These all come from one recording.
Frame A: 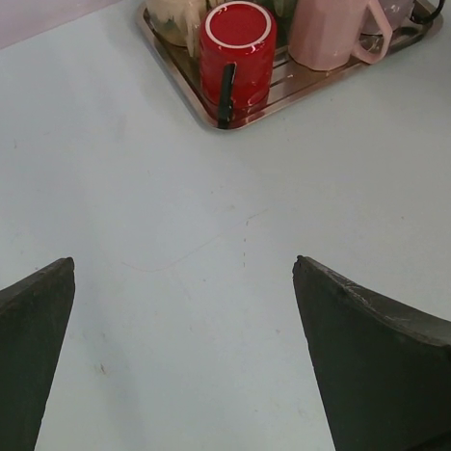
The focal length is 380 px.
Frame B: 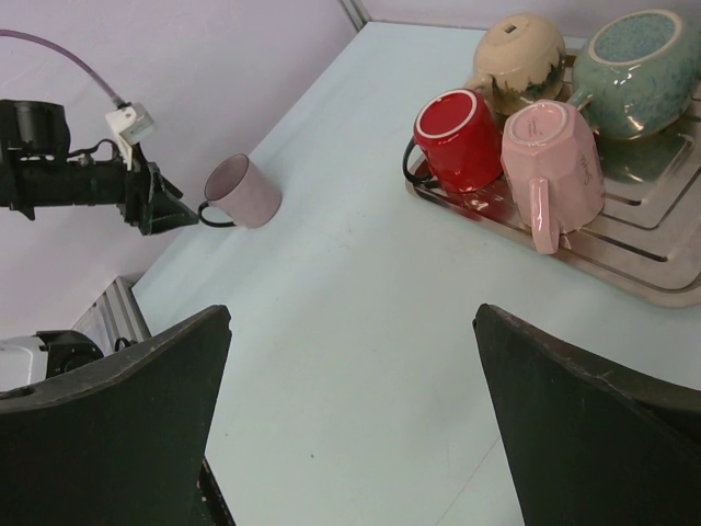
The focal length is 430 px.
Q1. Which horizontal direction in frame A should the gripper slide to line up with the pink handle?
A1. Right.

